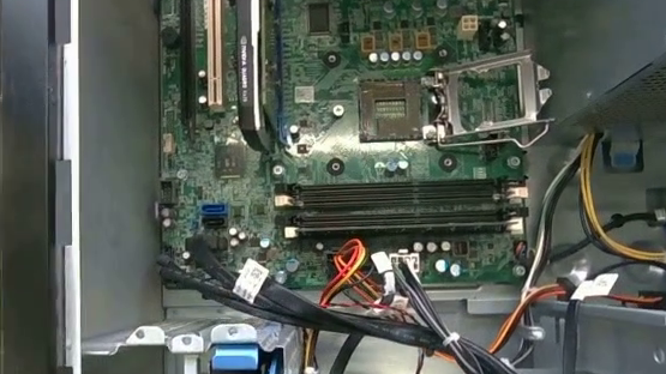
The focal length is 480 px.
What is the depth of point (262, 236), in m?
0.322
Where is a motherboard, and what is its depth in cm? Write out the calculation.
Position in the image: (339, 95)
Endpoints: (162, 125), (523, 125)
Apparent size = 523 - 162 = 361 px
Actual size ~ 23.8 cm
Depth = focal length * actual size / apparent size = 480 * 23.8 / 361 = 31.6 cm
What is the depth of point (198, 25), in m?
0.329
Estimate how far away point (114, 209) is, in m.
0.247
